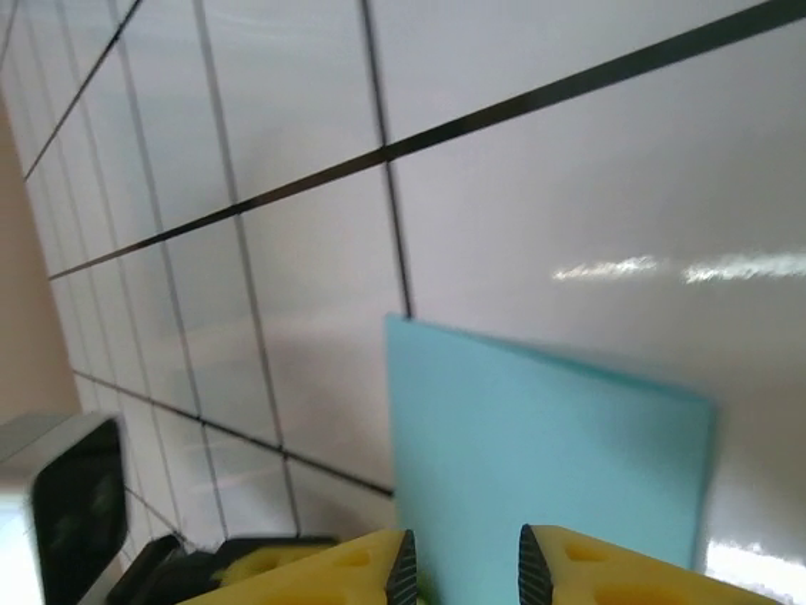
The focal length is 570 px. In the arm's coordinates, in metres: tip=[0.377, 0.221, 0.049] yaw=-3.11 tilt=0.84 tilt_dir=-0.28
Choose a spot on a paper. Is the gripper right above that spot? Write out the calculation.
Paper: pixel (549, 457)
Where the gripper would land: (598, 482)
Error right in the image ≈ -0.013 m
Error up in the image ≈ 0.001 m
Image right, in the arm's axes = (cos(yaw), sin(yaw)) = (cos(-3.11), sin(-3.11)) = (-1.000, -0.032)
Image up, in the arm's axes = (-sin(yaw), cos(yaw)) = (0.032, -1.000)
Move = error right × image right + error up × image up = -0.013 × (-1.000, -0.032) + 0.001 × (0.032, -1.000) = (0.013, -0.001) m
Target = tip + move = (0.377, 0.221) + (0.013, -0.001) = (0.390, 0.220) m
Length of the move = √(0.013² + (-0.001)²) = 0.013 m
Lined up (within 0.02 m)? 0.013 < 0.02, so yes
